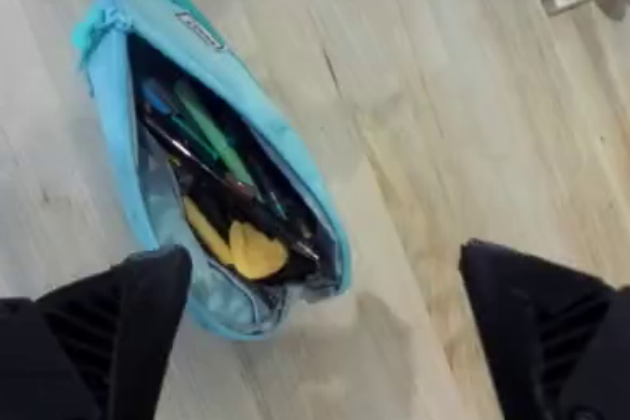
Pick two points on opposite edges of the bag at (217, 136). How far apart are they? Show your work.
Actual size ~ 9.7 cm
Edges: (119, 194), (273, 105)
Size in the image = sqrt((273 - 119)**2 + (194 - 105)**2) = 178 px
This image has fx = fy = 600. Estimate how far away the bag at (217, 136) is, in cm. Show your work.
Depth = focal length * actual size / size in the image = 600 * 9.7 / 178 = 32.7 cm
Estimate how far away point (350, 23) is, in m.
0.438
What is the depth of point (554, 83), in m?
0.473
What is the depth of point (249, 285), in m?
0.365
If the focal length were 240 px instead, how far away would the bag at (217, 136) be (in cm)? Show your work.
Depth = focal length * actual size / size in the image = 240 * 9.7 / 178 = 13.1 cm
